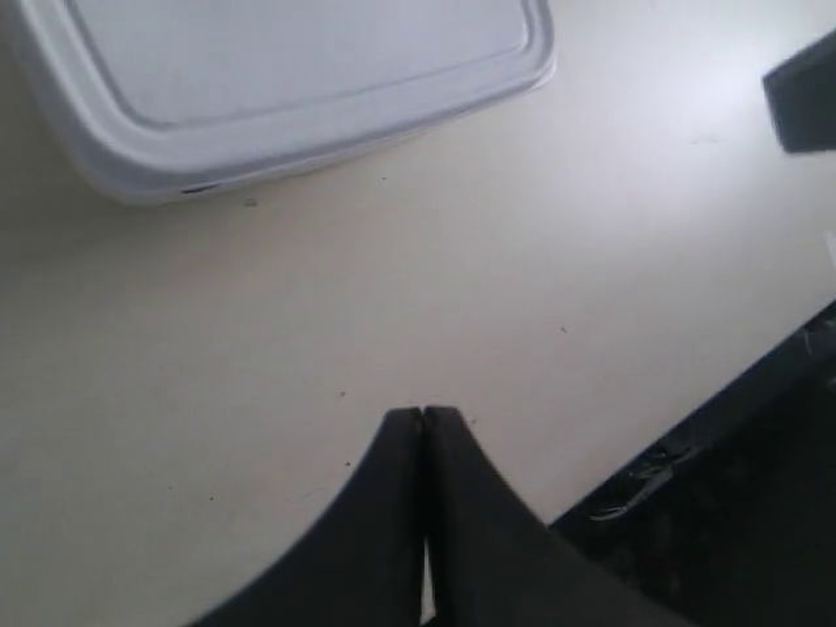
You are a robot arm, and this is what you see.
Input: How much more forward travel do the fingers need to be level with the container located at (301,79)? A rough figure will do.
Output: About 11cm.
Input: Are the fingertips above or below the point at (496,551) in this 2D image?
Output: In the 2D image, the fingertips are above the point at (496,551).
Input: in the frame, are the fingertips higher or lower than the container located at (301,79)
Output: The fingertips are lower in the frame.
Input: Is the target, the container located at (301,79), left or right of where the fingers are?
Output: For the container located at (301,79), it's left.
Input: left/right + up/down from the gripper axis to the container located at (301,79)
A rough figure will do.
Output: Move the gripper 4cm left and 6cm up.
